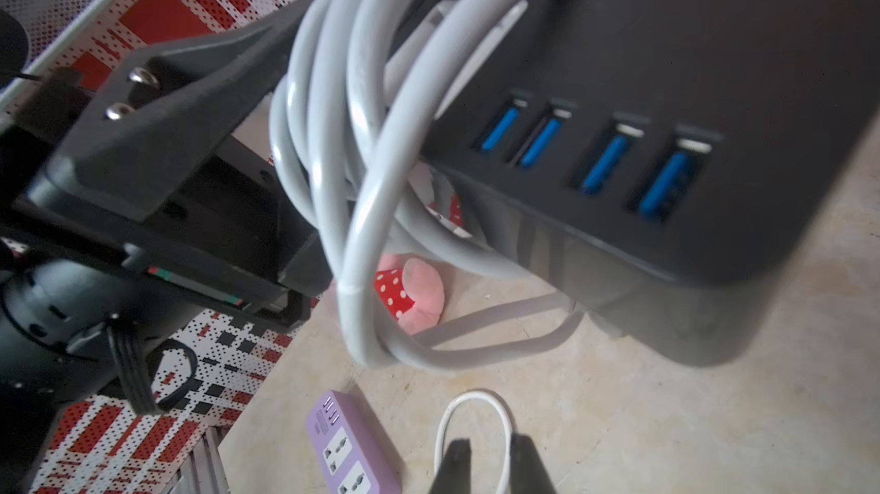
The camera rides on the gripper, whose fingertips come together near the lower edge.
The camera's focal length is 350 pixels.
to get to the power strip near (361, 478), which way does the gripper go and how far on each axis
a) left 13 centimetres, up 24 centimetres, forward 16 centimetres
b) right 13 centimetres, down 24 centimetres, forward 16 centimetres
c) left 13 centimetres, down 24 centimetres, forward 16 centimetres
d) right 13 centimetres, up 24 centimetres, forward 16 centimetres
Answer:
c
